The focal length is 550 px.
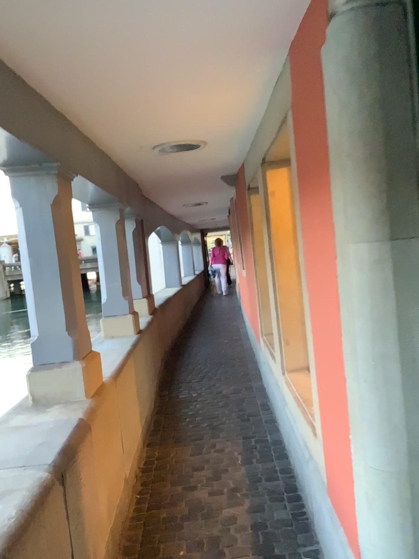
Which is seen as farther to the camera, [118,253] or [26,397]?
[118,253]

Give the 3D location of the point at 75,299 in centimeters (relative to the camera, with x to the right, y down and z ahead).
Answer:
(-67, 10, 276)

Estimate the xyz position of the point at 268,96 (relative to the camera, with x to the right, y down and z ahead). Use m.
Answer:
(0.28, -0.87, 2.63)

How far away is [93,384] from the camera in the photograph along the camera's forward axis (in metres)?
2.68

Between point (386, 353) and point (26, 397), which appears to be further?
point (26, 397)

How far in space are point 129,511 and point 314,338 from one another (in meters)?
1.54

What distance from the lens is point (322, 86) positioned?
1.61 metres

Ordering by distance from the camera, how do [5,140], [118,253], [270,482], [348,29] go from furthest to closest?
[118,253] > [270,482] > [5,140] > [348,29]

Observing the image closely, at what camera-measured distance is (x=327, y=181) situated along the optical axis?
1.73 metres

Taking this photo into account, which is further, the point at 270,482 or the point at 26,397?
the point at 270,482

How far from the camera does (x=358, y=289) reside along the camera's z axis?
1491 millimetres

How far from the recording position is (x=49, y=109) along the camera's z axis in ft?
7.91

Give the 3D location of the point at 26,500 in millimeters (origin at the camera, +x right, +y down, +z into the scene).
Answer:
(-524, 634, 1582)

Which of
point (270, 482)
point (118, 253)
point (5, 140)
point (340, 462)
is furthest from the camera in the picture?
point (118, 253)

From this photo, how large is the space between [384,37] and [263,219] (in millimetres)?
2243

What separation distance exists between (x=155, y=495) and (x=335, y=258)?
2110 millimetres

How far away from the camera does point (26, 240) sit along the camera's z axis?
262 centimetres

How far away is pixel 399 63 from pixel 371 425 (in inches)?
38.2

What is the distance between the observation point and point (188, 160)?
440cm

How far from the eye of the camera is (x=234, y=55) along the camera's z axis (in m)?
2.03

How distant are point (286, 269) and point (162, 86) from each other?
59.6 inches

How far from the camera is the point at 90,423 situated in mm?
2667

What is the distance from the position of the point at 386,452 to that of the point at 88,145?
8.09ft
